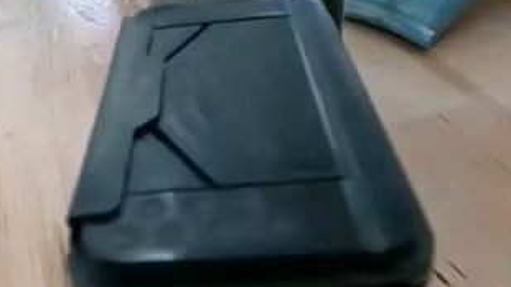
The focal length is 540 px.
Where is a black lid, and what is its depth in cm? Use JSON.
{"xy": [244, 192], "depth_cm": 5.5}
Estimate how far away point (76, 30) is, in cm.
30.8
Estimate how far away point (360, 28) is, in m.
0.26
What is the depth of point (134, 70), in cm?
7.4
